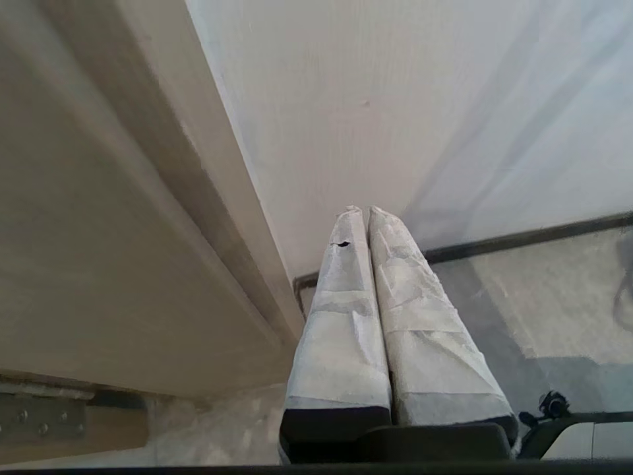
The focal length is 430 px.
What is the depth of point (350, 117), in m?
0.37
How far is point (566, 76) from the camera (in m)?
0.38
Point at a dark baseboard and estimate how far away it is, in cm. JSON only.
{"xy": [622, 220], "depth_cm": 78.6}
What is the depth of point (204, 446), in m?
0.66
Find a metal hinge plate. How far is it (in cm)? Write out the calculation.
Position in the image: (30, 419)
Endpoints: (34, 397), (34, 442)
Span in pixels = 442 - 397 = 45 px
Real span ≈ 3.9 cm
Distance from the camera = focal length × real span / span in pixels = 430 × 3.9 / 45 = 37.3 cm
